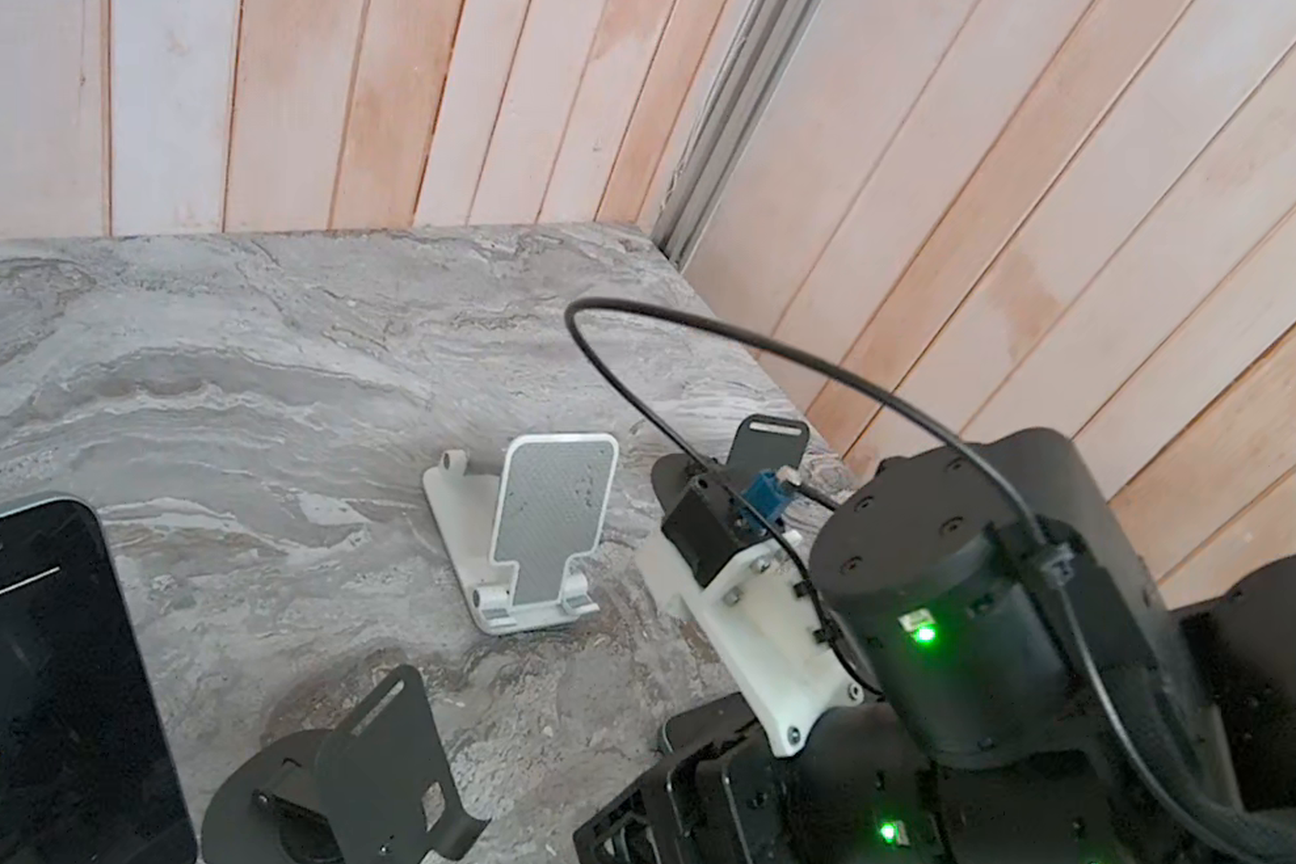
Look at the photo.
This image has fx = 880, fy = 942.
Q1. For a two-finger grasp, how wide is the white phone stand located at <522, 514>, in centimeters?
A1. Approximately 9.0 cm.

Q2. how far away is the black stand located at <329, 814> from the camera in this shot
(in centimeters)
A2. Approximately 30.6 cm.

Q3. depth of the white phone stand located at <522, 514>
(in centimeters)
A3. Approximately 44.9 cm.

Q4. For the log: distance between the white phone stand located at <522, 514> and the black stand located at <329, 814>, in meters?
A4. Approximately 0.177 m.

